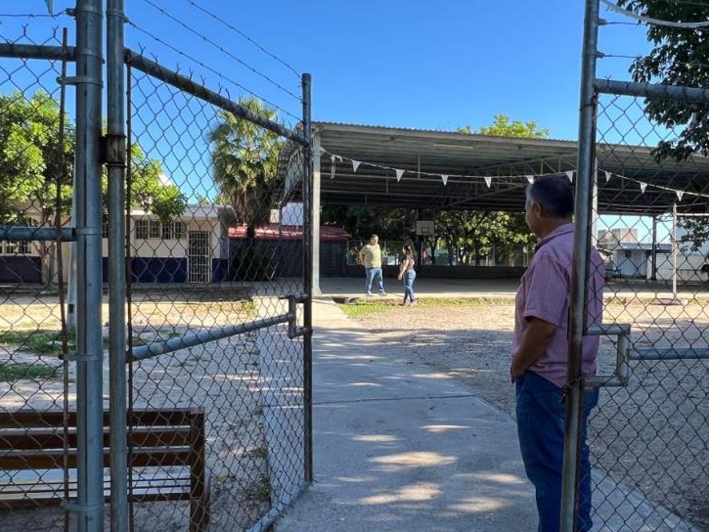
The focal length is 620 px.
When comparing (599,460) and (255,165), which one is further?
(599,460)

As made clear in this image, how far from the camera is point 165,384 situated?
718cm

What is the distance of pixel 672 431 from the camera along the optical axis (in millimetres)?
4939

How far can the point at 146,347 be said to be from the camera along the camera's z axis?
2.18m

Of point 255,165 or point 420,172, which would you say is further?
point 420,172

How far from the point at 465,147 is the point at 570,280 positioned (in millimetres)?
16643

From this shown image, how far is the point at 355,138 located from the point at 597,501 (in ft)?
48.8

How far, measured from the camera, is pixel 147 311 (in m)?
15.2

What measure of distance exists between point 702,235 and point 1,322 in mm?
19433

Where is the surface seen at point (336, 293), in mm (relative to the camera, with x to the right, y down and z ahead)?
(-520, 843, 18843)

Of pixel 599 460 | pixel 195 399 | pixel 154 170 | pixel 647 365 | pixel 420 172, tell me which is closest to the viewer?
pixel 154 170

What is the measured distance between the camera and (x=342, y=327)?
11751 mm

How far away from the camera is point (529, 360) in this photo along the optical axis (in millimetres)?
2446

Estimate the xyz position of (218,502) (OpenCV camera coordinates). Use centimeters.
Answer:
(-83, 144, 384)

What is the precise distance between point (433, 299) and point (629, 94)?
15.8 m

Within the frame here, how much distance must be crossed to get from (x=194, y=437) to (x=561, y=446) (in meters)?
1.71

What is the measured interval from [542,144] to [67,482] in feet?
58.1

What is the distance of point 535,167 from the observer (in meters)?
21.1

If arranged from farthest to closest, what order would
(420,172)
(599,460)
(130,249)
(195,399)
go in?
(420,172), (195,399), (599,460), (130,249)

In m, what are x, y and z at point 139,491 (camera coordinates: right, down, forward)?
(-1.11, 1.17, 3.29)

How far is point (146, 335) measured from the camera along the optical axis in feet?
36.3

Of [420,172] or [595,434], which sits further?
[420,172]

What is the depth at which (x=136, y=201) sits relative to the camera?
313 cm
